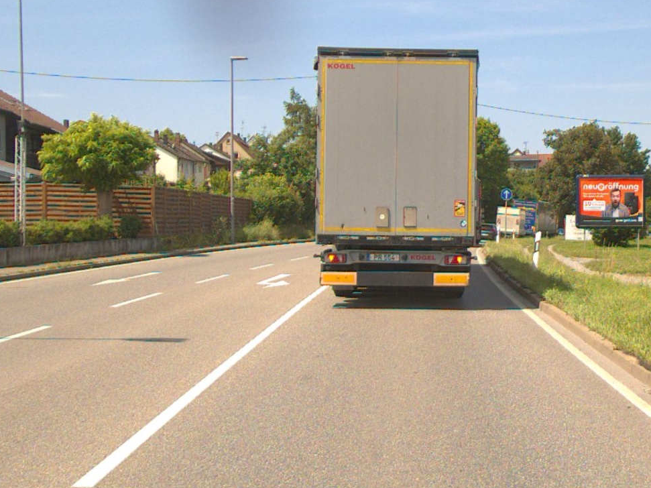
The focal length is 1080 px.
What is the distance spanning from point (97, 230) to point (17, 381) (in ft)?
78.7

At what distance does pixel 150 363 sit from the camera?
11111 mm

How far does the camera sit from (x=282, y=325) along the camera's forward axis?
15.0 meters

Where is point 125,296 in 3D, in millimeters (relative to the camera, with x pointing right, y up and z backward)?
(-3563, -893, -19887)

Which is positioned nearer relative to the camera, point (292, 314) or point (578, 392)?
point (578, 392)

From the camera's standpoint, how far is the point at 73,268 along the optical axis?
91.0 feet

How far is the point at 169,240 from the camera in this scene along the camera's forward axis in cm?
3972

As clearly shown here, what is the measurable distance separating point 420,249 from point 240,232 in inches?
1235

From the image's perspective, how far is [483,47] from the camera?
54.7ft

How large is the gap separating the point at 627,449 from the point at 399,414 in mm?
1886

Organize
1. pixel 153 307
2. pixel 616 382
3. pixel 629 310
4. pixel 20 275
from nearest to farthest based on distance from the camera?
pixel 616 382 → pixel 629 310 → pixel 153 307 → pixel 20 275

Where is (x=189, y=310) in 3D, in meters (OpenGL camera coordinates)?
(-2.09, -0.98, -17.06)

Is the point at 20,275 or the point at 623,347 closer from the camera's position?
the point at 623,347

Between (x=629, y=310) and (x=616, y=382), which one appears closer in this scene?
(x=616, y=382)

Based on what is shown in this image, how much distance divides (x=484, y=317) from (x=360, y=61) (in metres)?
4.25

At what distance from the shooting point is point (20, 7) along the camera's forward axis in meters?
29.8

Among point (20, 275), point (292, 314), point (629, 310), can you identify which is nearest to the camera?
point (629, 310)

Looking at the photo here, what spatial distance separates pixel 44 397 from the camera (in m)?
9.20

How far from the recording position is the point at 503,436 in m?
7.42

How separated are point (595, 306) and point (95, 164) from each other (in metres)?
23.3

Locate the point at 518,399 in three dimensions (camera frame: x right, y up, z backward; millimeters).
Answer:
(1617, -1251, -9018)

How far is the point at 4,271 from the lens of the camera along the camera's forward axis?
25604mm

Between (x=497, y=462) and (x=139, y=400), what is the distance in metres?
3.47
